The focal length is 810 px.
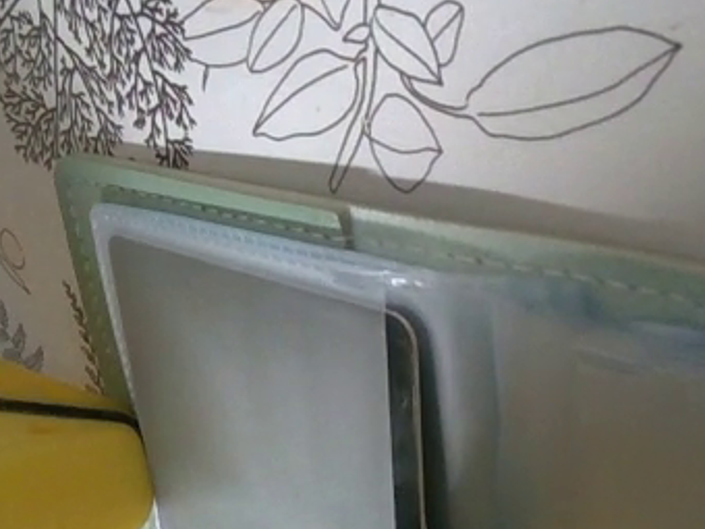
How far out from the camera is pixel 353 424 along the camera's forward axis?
0.102m

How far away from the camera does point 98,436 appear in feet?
0.397

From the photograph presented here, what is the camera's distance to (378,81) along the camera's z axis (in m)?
0.083

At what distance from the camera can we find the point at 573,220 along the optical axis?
72mm

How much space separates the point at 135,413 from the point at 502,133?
8.4 cm

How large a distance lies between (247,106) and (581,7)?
0.043 m

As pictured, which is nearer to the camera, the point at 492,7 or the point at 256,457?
the point at 492,7

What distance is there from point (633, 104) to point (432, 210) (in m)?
0.024

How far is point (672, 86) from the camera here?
0.063 metres

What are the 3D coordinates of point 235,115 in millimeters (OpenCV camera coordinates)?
(-14, -18, 98)

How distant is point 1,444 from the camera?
0.108 meters

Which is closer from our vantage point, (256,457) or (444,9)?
(444,9)

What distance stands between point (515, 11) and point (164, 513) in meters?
0.104

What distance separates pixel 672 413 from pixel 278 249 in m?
0.050

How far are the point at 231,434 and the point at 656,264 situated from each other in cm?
7.3

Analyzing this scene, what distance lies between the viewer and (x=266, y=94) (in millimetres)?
94

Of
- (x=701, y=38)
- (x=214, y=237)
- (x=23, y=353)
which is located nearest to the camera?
(x=701, y=38)

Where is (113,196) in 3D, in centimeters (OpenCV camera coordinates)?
(-3.4, -1.0, 11.9)

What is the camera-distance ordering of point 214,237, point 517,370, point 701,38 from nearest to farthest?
point 701,38
point 517,370
point 214,237

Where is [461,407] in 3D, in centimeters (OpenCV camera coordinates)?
(1.2, 1.6, 8.9)

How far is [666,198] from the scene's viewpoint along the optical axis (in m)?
0.066

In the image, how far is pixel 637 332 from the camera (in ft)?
0.247

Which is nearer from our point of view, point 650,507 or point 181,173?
point 650,507
